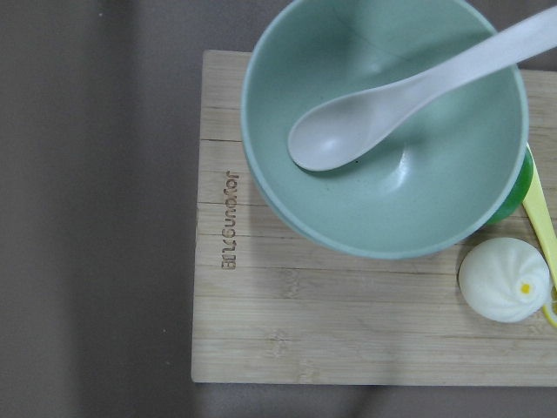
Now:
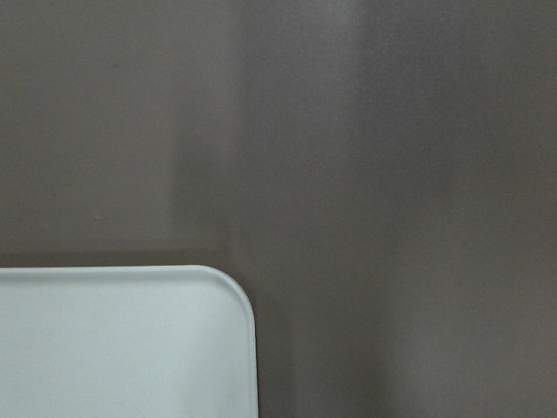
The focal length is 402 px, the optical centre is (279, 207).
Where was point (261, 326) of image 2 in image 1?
out of view
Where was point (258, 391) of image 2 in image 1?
out of view
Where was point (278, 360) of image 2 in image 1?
out of view
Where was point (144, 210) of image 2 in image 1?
out of view
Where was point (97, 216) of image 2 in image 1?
out of view
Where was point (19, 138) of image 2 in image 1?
out of view
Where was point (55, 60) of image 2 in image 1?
out of view
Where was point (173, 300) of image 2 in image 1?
out of view
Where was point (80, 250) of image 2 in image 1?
out of view
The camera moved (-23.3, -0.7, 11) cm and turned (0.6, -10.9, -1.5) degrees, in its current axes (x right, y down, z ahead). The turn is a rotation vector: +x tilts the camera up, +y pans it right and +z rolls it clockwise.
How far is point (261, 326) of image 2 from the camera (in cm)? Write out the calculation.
Same point in image 1: out of view, so can't triangulate
Depth ≈ 23.5 cm
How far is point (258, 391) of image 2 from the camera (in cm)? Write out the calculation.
Same point in image 1: out of view, so can't triangulate
Depth ≈ 23.7 cm
